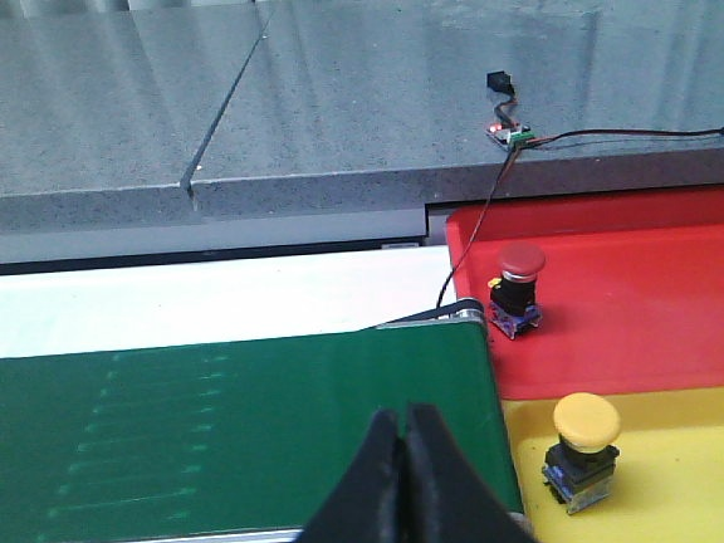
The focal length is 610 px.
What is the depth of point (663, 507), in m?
0.392
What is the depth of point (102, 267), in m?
0.650
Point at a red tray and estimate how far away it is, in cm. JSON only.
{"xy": [671, 289], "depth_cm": 54.8}
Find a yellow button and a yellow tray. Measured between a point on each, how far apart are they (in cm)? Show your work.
Yellow button: at (585, 417), depth ≈ 35.8 cm
Yellow tray: at (699, 522), depth ≈ 38.1 cm
Offset in the image plane ≈ 10.3 cm
Depth offset = 38.1 - 35.8 = 2.3 cm
Straight-line distance = √(offset in the image plane² + depth offset²) = √(10.3² + 2.3²) = 10.6 cm
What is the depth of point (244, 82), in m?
0.759
